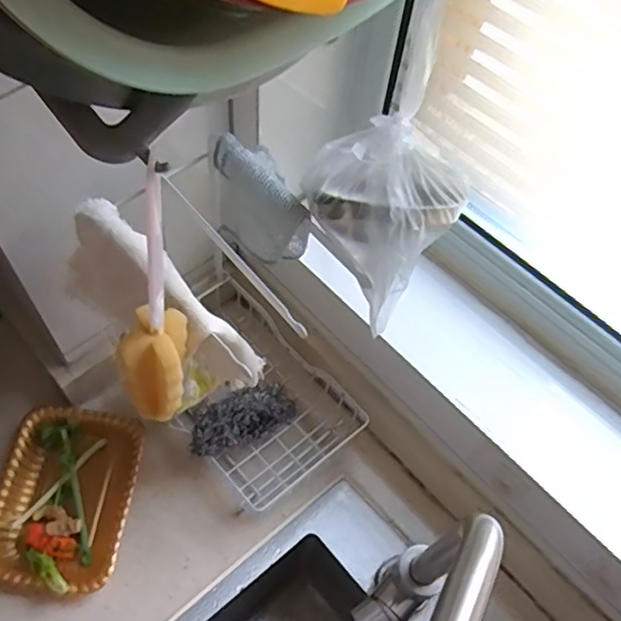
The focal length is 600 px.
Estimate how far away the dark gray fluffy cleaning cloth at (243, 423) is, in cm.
62.6
